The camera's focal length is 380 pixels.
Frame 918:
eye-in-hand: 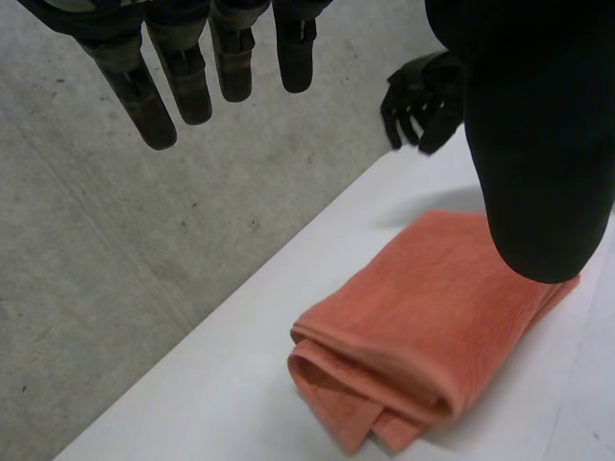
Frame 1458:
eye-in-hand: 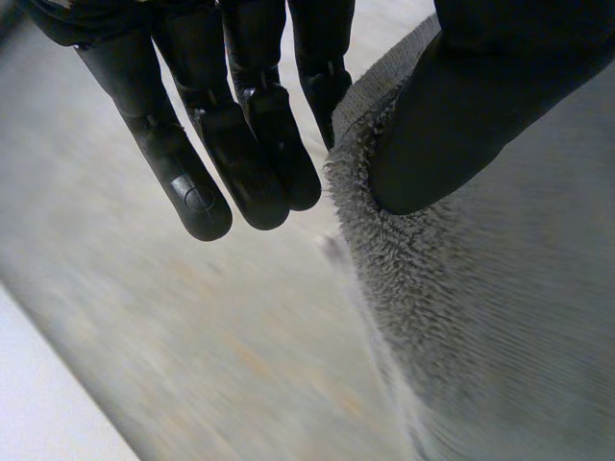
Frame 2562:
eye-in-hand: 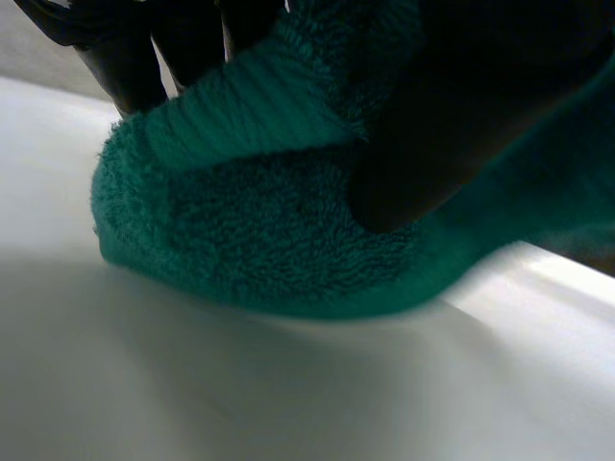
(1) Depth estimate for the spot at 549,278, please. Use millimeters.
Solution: Around 307mm
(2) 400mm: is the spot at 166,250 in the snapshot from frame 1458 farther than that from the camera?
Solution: Yes
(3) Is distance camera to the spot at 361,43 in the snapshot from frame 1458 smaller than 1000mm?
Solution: Yes
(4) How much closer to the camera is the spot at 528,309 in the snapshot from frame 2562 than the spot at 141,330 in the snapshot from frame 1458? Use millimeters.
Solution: 423mm
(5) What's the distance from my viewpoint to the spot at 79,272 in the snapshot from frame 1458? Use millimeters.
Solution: Around 735mm
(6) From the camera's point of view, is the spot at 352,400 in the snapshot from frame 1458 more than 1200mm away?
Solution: No
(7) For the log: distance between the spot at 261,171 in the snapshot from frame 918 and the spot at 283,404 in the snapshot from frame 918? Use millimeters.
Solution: Around 497mm
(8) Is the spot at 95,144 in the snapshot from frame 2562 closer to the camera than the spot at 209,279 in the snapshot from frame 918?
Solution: Yes
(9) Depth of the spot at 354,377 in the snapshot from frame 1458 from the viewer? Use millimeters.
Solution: Around 522mm
